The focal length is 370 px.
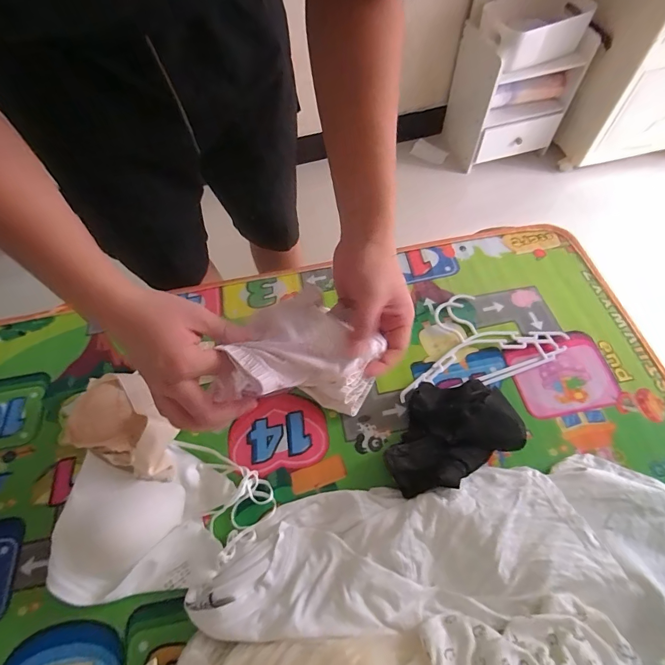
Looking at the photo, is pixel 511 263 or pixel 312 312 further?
pixel 511 263

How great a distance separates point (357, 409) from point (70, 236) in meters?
0.404

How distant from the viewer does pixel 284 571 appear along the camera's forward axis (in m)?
0.449

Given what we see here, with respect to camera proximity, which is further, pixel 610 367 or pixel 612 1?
pixel 612 1

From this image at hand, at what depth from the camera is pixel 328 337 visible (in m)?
0.348

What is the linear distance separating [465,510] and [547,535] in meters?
0.093

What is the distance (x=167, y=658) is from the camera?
0.438 meters

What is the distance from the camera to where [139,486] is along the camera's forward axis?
503mm

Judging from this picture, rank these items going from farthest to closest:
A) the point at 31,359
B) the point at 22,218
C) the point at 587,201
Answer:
the point at 587,201 → the point at 31,359 → the point at 22,218

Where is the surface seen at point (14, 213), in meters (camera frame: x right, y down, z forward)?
(-0.264, -0.098, 0.308)

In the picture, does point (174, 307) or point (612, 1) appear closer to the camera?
point (174, 307)

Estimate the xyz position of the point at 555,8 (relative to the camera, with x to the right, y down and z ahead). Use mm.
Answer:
(704, -1023, 1172)

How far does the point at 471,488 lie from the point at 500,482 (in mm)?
37

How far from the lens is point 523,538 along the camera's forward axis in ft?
1.404

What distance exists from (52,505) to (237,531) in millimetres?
278

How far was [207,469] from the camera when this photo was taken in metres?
0.533

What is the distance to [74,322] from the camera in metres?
0.670

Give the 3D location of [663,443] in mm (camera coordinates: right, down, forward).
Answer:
(454, 153, 509)

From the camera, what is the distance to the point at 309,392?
1.887ft

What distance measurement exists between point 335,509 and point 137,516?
0.259 m

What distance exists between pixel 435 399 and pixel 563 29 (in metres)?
1.327

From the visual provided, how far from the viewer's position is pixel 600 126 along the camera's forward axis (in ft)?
3.959

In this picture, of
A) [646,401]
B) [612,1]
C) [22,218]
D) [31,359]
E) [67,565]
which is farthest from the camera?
[612,1]
